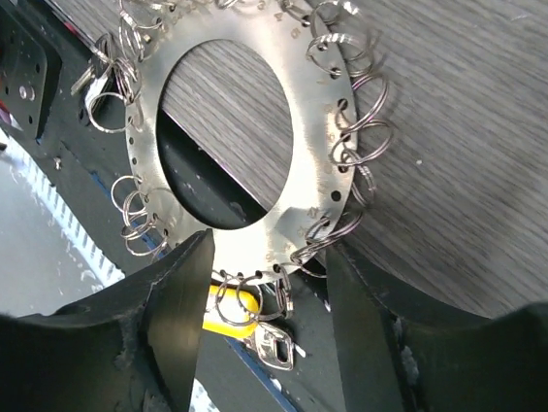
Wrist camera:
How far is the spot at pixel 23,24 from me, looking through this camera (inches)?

10.0in

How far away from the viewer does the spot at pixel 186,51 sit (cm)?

17.9cm

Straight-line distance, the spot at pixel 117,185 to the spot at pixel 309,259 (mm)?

137mm

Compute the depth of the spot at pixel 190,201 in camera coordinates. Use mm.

197mm

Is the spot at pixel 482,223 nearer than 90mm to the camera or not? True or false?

false

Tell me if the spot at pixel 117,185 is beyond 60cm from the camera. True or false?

false

